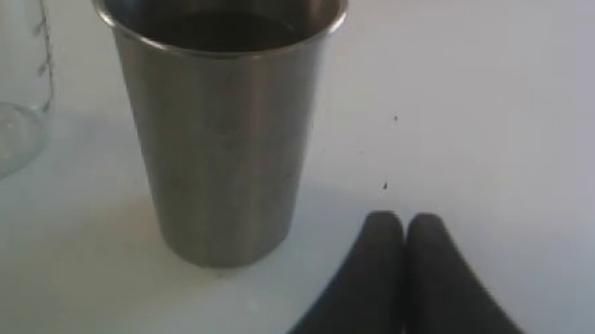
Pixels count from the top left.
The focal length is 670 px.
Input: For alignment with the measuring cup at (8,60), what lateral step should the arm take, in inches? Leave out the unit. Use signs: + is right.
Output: -6.6
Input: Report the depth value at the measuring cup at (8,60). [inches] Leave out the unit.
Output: 11.5
